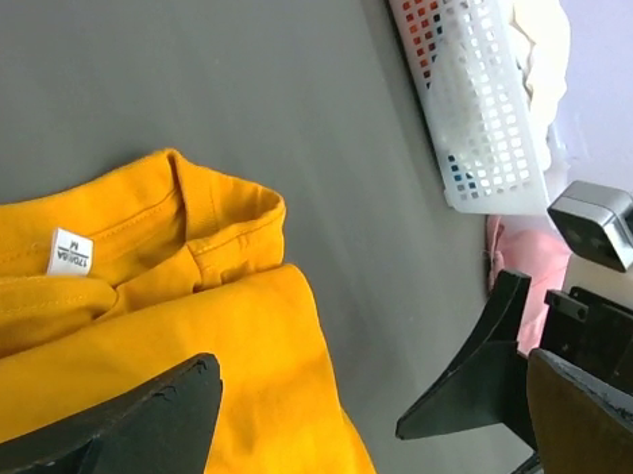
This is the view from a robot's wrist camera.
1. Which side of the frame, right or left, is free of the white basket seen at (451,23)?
left
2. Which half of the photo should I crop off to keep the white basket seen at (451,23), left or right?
left
